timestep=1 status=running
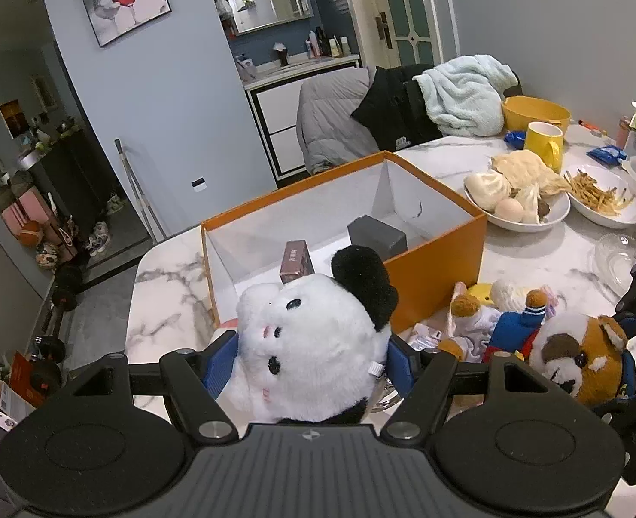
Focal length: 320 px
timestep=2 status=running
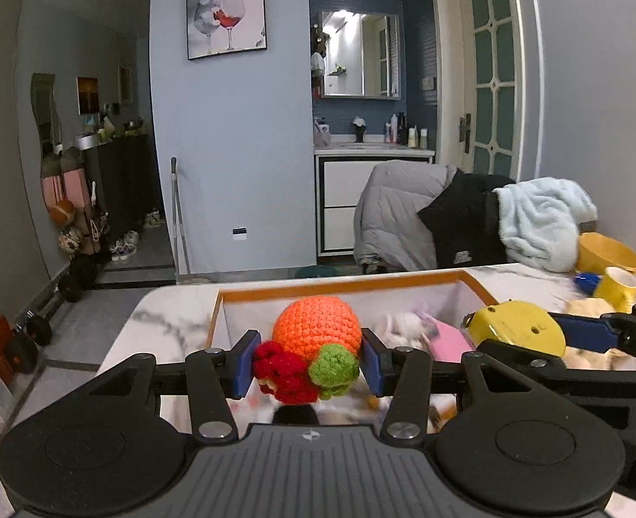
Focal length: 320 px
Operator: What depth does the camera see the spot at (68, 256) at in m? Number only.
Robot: 2.080
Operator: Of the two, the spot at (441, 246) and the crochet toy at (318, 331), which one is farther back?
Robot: spot at (441, 246)
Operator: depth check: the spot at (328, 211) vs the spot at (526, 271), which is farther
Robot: spot at (328, 211)
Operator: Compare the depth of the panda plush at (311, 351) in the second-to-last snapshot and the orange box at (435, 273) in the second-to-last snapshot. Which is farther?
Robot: orange box
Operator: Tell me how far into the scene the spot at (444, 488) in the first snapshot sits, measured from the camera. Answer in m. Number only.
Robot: 0.042
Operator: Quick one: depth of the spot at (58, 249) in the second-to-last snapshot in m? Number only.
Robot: 2.052
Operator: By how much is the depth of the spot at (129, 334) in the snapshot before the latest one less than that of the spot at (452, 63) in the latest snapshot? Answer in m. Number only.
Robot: 1.113
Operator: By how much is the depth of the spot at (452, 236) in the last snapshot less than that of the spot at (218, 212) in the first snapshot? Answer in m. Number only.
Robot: 1.176
